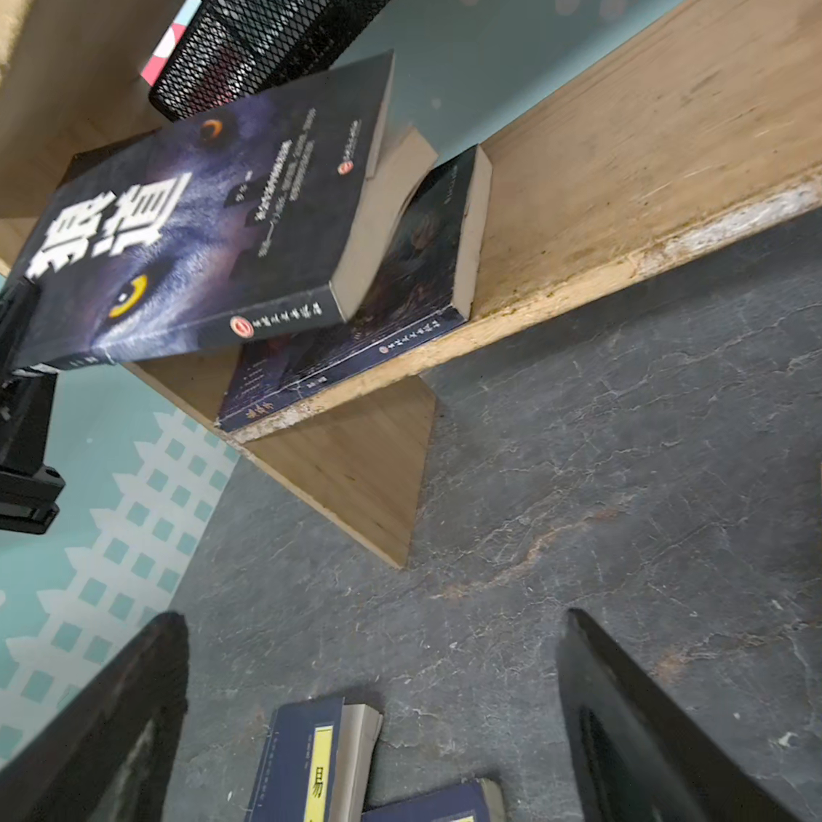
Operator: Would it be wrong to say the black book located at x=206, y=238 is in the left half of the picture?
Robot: no
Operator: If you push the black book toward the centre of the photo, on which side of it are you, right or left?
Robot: left
